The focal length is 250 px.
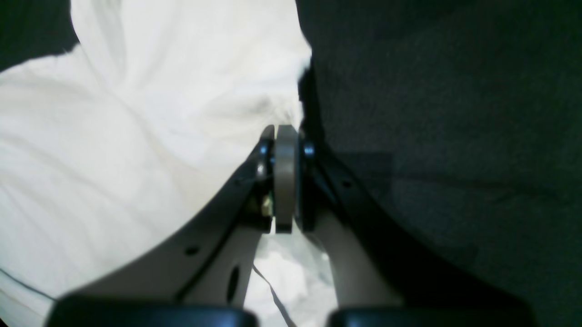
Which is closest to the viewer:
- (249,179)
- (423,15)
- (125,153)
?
(249,179)

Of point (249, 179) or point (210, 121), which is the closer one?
point (249, 179)

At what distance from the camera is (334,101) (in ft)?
0.57

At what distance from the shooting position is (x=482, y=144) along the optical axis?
0.523ft

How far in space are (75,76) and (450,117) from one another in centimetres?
30.1

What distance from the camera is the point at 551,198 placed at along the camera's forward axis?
15.6 cm

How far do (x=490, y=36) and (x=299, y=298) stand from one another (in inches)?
8.54

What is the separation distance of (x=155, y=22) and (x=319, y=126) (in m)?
0.15

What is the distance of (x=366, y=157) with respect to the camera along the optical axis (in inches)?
6.88

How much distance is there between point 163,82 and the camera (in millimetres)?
199

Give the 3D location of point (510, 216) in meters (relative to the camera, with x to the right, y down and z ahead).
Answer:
(0.143, 0.035, 0.162)

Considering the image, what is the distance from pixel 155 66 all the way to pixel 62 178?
0.15 meters

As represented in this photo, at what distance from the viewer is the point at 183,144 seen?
202 millimetres

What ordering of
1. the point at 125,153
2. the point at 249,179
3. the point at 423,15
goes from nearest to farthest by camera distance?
the point at 249,179
the point at 423,15
the point at 125,153

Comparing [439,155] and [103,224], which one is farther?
[103,224]

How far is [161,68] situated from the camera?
198 mm

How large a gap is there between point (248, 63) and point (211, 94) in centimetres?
3.7

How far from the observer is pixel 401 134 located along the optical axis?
0.17m

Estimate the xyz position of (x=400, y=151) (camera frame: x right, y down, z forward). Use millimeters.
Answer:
(74, -9, 170)

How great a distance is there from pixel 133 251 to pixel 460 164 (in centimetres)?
27.6

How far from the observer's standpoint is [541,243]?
0.16 metres

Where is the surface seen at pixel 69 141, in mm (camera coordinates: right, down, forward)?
(-203, -21, 226)

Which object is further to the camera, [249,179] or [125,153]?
[125,153]
